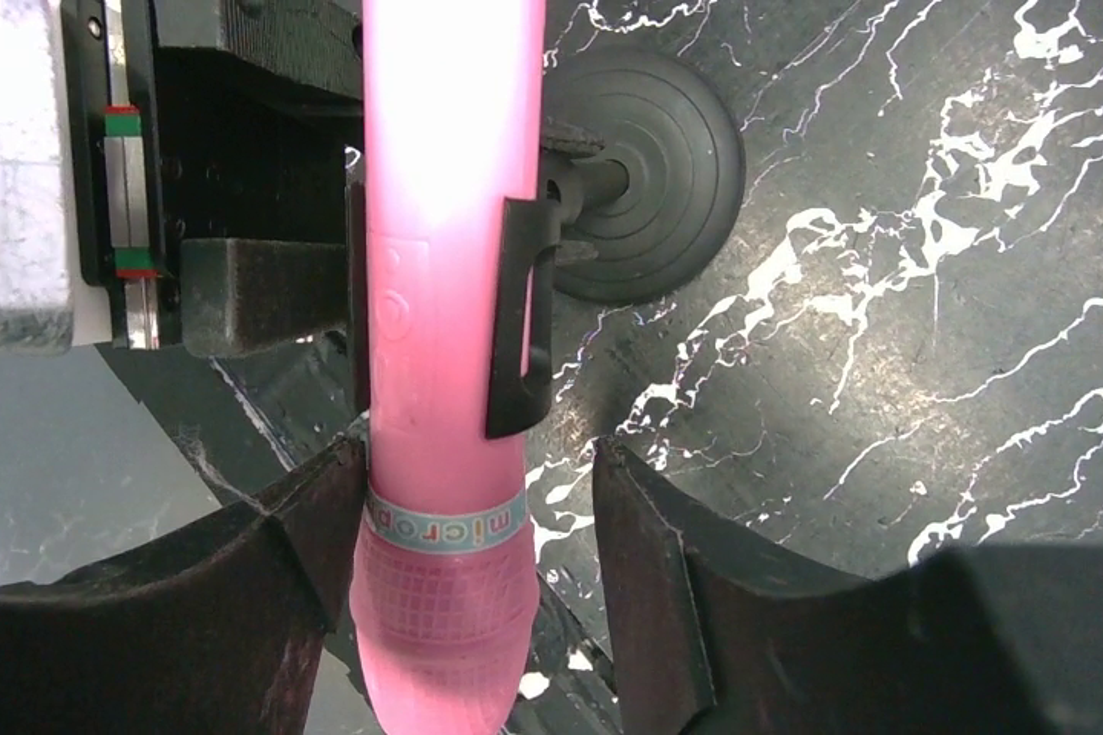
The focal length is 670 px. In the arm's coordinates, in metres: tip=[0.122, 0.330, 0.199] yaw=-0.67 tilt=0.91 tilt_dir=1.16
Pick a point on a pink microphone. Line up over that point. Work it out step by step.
Pink microphone: pixel (446, 581)
Spot straight below the gripper: (473, 452)
Gap right in the picture ≈ 0.000 m
Gap up in the picture ≈ -0.024 m
Picture right, in the arm's axes = (cos(yaw), sin(yaw)) = (cos(-0.67), sin(-0.67)) = (0.784, -0.621)
Picture up, in the arm's axes = (-sin(yaw), cos(yaw)) = (0.621, 0.784)
Move = gap right × picture right + gap up × picture up = 0.000 × (0.784, -0.621) + (-0.024) × (0.621, 0.784) = (-0.015, -0.019) m
Target = tip + move = (0.122, 0.330) + (-0.015, -0.019) = (0.107, 0.311) m
Distance to move = √((-0.015)² + (-0.019)²) = 0.024 m
Lined up before the move (within 0.02 m)? 0.024 ≥ 0.02, so no
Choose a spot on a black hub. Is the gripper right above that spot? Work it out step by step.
Black hub: pixel (622, 92)
Spot straight below the gripper: (473, 452)
Gap right in the picture ≈ 0.010 m
Gap up in the picture ≈ 0.151 m
Picture right, in the arm's axes = (cos(yaw), sin(yaw)) = (cos(-0.67), sin(-0.67)) = (0.784, -0.621)
Picture up, in the arm's axes = (-sin(yaw), cos(yaw)) = (0.621, 0.784)
Move = gap right × picture right + gap up × picture up = 0.010 × (0.784, -0.621) + 0.151 × (0.621, 0.784) = (0.102, 0.112) m
Target = tip + move = (0.122, 0.330) + (0.102, 0.112) = (0.224, 0.442) m
Distance to move = √(0.102² + 0.112²) = 0.151 m
Lined up (within 0.02 m)? 0.151 ≥ 0.02, so no
